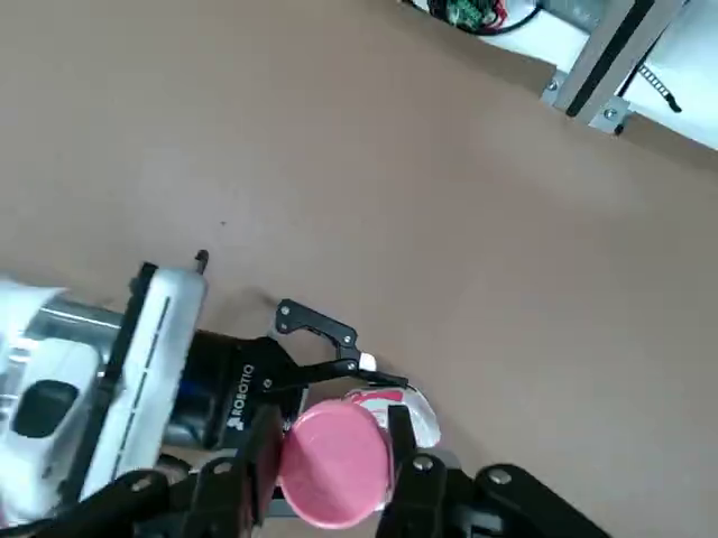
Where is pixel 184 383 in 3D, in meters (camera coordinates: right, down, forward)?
(-0.106, 0.068, 0.261)

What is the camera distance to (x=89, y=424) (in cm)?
19.5

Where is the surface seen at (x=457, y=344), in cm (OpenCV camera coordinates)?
(8.4, 6.4, 38.0)

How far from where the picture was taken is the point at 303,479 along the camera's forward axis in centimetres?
14.6

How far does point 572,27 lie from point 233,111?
33.4cm

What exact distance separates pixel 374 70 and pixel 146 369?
370 mm

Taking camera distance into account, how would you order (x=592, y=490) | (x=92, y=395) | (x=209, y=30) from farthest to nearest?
(x=209, y=30) > (x=592, y=490) > (x=92, y=395)

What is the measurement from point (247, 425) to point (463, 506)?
0.205 m

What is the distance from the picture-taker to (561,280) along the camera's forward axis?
0.382m

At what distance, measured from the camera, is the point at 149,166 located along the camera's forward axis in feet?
1.473

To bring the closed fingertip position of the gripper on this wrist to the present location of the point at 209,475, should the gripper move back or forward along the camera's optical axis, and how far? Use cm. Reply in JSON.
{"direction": "back", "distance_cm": 5.2}

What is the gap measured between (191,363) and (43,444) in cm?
8.1

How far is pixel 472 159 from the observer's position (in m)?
0.415

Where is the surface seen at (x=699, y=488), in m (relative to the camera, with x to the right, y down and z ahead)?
(0.265, 0.170, 0.339)

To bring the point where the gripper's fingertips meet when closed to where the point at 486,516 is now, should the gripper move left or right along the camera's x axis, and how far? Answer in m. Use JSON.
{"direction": "right", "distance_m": 0.037}

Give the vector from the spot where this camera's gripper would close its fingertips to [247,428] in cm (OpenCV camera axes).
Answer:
(-6.3, 4.5, 11.8)

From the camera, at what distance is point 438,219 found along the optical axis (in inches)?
15.96

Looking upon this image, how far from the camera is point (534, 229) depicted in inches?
15.52

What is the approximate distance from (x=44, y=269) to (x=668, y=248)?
0.592 meters

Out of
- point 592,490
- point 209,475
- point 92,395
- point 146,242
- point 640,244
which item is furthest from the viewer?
point 146,242

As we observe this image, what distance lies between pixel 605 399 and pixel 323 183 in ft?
1.032

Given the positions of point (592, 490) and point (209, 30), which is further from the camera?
point (209, 30)

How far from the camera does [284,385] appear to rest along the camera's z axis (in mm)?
284

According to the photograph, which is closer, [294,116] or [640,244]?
[640,244]

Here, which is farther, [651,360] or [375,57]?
[375,57]

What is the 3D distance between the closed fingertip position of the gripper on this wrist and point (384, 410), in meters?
0.084

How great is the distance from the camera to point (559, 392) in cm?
36.3
